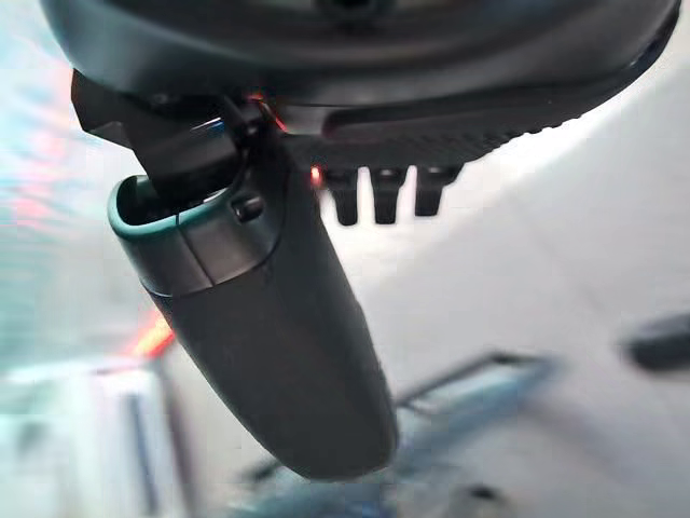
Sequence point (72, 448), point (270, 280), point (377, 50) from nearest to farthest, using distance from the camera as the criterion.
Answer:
point (377, 50), point (270, 280), point (72, 448)

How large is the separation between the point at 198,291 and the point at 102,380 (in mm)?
1311

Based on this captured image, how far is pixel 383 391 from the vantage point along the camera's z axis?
0.308 ft

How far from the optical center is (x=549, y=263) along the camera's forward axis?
0.53 m

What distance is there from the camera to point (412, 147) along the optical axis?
2.60 inches

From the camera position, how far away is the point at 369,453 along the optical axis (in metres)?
0.09

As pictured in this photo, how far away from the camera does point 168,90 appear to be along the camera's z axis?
4.9 centimetres

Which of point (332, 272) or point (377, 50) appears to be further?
point (332, 272)

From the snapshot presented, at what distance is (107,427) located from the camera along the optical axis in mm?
991

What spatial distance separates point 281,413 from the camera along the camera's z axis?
8.2 centimetres

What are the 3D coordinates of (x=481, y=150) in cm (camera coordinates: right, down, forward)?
(2.8, -2.4, 6.6)

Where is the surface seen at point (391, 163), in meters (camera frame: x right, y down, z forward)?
(0.011, -0.025, 0.075)

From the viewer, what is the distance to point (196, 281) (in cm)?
6.0

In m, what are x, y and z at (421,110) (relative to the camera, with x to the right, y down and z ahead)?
(0.013, -0.026, 0.053)

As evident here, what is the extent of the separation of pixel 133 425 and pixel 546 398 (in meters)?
1.15

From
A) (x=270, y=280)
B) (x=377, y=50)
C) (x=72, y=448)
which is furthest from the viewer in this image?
(x=72, y=448)

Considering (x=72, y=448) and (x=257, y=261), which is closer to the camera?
(x=257, y=261)

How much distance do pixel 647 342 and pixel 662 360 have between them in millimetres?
27

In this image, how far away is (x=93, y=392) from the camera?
1034mm

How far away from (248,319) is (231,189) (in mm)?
26

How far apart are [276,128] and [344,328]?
0.147 feet
